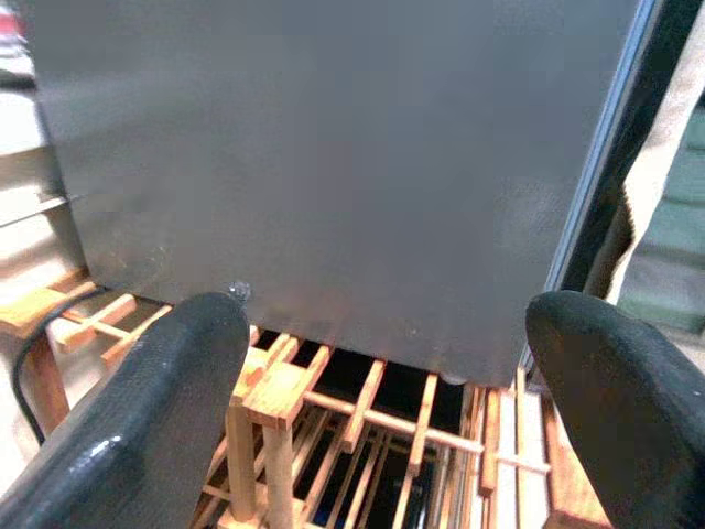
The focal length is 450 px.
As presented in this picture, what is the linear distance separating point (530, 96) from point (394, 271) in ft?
0.48

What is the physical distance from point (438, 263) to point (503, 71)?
0.13m

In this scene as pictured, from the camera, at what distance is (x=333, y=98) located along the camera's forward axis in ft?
0.94

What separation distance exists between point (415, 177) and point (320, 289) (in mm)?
120

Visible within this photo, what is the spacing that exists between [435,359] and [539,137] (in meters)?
0.18

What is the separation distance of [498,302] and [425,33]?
0.18 meters

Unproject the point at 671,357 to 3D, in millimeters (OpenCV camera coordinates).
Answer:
(49, 14, 70)

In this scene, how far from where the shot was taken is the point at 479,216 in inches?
11.47

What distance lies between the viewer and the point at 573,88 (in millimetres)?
246

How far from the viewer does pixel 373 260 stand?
33.1 cm

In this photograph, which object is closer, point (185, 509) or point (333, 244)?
point (185, 509)

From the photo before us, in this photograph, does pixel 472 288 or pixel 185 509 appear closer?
pixel 185 509

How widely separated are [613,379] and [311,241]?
0.924 ft

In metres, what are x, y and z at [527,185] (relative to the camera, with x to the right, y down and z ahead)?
(0.101, -0.051, 0.275)

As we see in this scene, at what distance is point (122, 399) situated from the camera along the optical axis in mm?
61

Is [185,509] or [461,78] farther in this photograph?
[461,78]

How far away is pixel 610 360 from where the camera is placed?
0.07 m

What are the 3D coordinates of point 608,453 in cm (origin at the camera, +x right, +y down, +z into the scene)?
(4.1, 3.1, 7.4)

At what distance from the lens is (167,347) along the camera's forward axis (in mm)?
71

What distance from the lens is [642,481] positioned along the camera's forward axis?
0.07 meters

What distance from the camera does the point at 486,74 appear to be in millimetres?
256
